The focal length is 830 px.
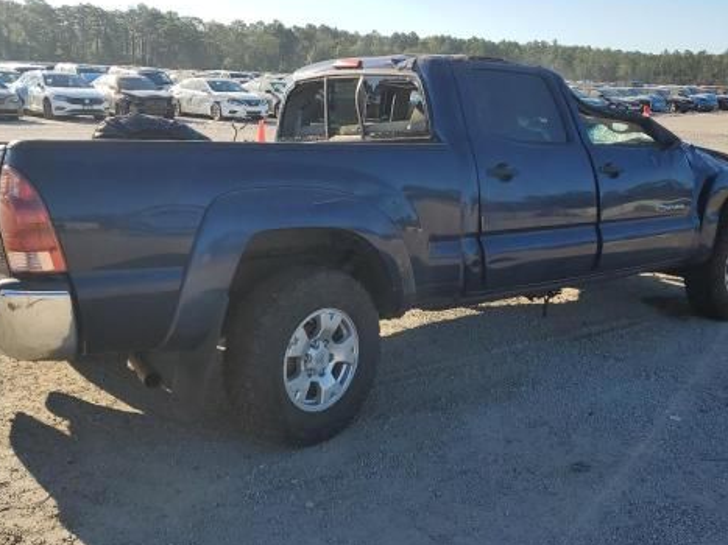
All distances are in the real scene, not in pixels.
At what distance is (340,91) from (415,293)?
5.97 feet

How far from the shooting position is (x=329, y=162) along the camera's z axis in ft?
12.9

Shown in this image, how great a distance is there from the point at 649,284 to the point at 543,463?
422 centimetres

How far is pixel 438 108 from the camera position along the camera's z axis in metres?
4.59

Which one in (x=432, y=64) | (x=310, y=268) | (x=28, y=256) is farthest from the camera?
(x=432, y=64)

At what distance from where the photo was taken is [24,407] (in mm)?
4347

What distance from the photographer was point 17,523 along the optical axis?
3.25m

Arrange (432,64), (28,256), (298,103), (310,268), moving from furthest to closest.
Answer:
1. (298,103)
2. (432,64)
3. (310,268)
4. (28,256)

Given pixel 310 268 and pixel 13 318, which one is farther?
pixel 310 268

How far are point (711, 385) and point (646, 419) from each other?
0.80 metres

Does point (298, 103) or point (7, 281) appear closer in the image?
point (7, 281)

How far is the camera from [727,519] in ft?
11.5

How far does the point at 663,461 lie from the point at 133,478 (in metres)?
2.47

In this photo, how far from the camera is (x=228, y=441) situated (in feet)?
13.4

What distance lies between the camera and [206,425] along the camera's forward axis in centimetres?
424

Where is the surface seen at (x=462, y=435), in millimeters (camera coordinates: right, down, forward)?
(498, 825, 4249)

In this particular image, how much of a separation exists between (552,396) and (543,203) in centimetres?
112

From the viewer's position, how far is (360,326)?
4081 mm

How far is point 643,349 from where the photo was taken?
5.70m

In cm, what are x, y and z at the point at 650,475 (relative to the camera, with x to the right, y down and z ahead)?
(132, 93, 387)

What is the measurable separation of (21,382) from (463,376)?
8.41 feet

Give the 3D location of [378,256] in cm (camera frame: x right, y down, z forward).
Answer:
(7, -8, 416)

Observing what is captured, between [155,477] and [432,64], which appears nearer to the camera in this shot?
[155,477]
